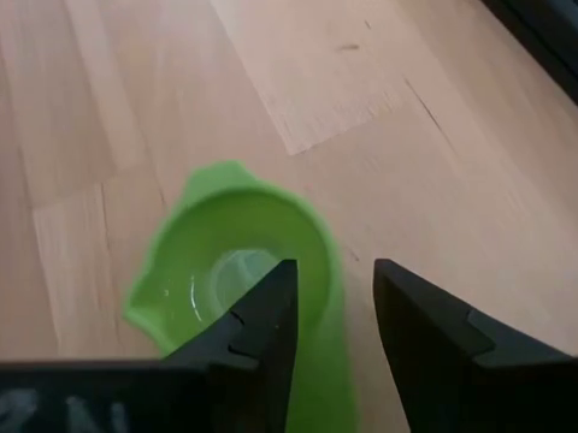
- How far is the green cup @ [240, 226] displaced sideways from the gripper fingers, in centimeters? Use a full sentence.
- The side offset from the fingertips to the green cup @ [240, 226] works out to 3.0 centimeters to the left.
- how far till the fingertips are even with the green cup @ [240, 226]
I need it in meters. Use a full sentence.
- The fingertips would come level with the green cup @ [240, 226] after a forward move of 0.020 meters.
